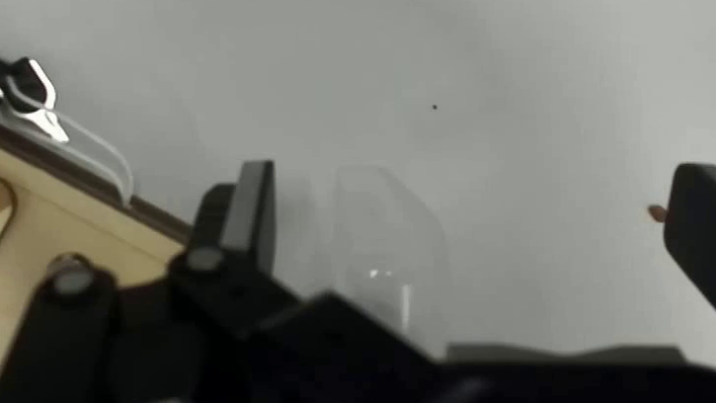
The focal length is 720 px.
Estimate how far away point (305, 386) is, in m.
0.088
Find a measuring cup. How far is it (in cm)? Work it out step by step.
Location: (390, 233)
Edges: (330, 260), (446, 260)
Size in the image = 446 − 330 = 116 px
Real size ≈ 4.1 cm
Depth = focal length × real size / size in the image = 720 × 4.1 / 116 = 25.4 cm
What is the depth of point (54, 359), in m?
0.091
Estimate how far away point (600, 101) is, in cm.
26.0
